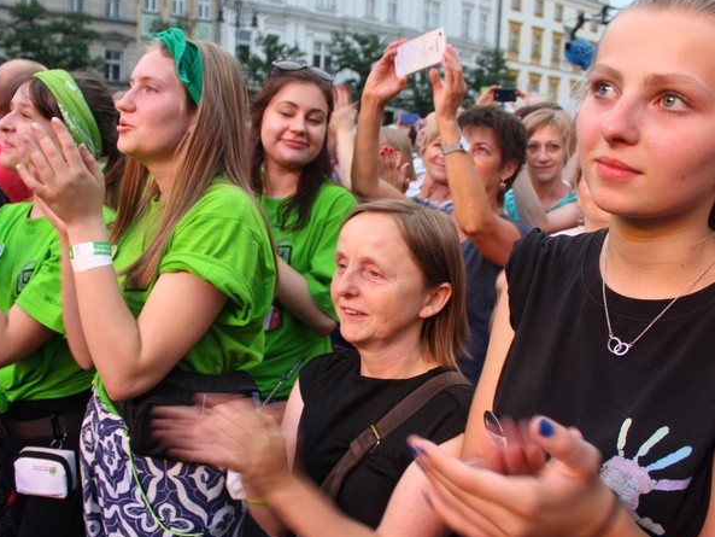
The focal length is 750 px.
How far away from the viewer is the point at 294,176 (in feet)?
10.2

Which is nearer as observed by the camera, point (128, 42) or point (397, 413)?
point (397, 413)

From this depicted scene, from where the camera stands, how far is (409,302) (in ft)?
6.29

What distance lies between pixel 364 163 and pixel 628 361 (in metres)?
2.49

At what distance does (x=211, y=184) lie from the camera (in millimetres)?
2118

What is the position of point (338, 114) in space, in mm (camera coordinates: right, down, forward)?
(-105, -838, 4054)

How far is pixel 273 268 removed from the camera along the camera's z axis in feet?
6.87

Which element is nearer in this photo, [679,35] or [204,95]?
[679,35]

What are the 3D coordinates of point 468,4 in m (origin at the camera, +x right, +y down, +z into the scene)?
(8.09, -19.28, 54.34)

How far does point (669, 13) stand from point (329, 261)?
1.86 meters

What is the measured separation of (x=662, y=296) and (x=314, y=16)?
157 feet

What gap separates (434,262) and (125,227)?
1.03m

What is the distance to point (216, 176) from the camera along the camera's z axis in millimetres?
2153

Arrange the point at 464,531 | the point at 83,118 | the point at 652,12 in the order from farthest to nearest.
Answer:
the point at 83,118 > the point at 652,12 > the point at 464,531

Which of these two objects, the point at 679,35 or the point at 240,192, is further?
the point at 240,192

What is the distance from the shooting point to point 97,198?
196cm

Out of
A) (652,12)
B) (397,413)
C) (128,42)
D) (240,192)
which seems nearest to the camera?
(652,12)

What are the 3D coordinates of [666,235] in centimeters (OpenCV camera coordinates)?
(49, -5, 119)

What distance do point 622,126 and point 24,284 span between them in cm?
212

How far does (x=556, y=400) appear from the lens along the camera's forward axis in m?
1.20

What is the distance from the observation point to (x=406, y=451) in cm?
166

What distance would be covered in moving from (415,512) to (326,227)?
5.40 ft

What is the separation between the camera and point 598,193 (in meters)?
1.15
